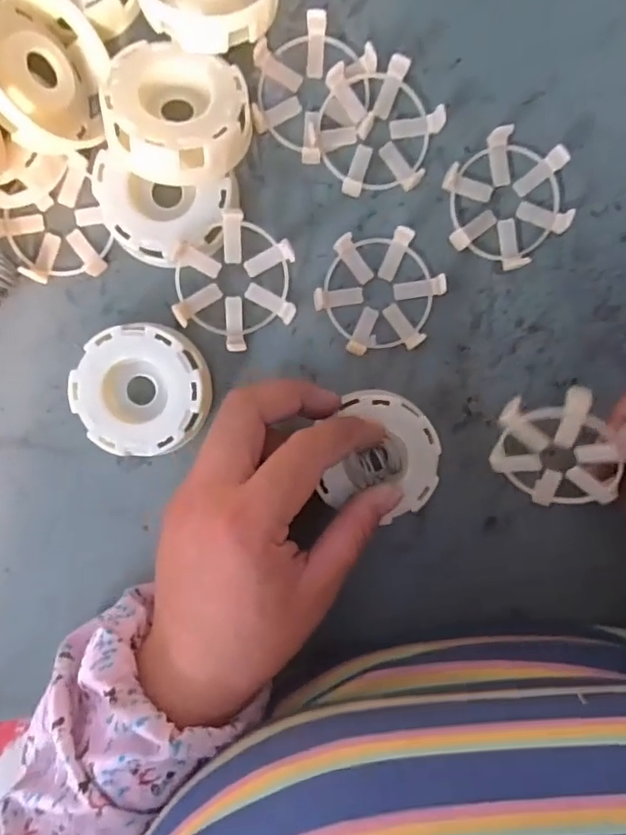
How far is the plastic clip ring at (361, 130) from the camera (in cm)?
27.4
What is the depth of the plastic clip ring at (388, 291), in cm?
28.2
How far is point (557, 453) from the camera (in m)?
0.27
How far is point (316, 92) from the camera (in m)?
0.27
